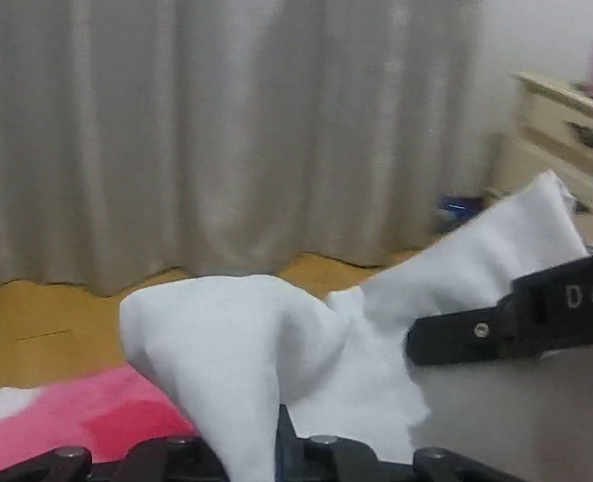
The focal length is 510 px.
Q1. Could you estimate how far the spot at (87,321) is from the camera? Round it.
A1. ~1.1 metres

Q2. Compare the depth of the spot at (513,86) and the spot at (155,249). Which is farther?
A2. The spot at (513,86)

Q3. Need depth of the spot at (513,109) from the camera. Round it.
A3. ~1.5 metres

